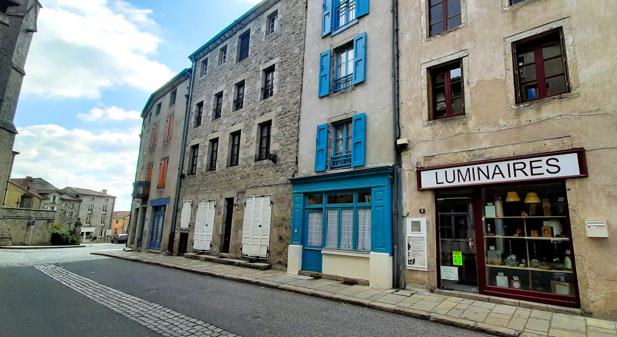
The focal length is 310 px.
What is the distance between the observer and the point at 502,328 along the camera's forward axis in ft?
14.2

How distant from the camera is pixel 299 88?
10922 mm

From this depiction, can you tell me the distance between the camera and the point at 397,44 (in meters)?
8.28

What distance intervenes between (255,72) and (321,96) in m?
4.47

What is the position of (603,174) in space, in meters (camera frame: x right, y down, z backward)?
(4.91, 0.09, -5.19)

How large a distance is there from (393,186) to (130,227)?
18.6 metres

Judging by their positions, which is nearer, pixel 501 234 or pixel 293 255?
pixel 501 234

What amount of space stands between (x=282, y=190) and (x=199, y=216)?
529 cm

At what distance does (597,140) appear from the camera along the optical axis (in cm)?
531

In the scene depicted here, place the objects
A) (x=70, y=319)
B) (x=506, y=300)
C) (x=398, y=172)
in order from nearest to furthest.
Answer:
(x=70, y=319) → (x=506, y=300) → (x=398, y=172)

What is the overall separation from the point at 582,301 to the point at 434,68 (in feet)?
17.9

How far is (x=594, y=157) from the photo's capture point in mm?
5293

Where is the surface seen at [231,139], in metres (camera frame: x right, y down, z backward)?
(-3.37, -1.25, -13.56)

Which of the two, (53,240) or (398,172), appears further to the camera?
(53,240)

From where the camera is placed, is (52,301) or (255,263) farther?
(255,263)

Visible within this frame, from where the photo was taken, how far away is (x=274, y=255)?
409 inches

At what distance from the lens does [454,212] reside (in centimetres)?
682

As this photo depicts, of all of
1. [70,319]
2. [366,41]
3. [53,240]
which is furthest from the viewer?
[53,240]

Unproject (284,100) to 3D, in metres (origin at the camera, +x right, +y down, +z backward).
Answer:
(-0.88, -2.48, -11.40)

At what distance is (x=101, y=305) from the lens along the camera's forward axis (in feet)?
18.5

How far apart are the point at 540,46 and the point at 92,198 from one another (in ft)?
229

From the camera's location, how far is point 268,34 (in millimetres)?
13102

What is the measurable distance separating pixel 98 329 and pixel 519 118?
7946 millimetres
